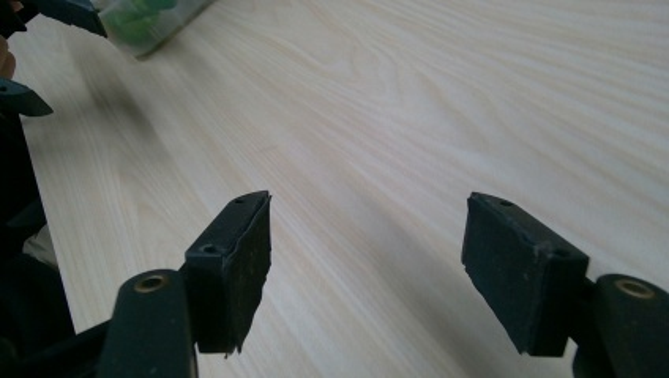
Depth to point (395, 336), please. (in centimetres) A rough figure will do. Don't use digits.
fifteen centimetres

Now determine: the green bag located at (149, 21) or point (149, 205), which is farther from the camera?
the green bag located at (149, 21)

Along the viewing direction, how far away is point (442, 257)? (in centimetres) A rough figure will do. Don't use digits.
fifteen centimetres

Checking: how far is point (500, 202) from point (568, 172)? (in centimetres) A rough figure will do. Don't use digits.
nine centimetres

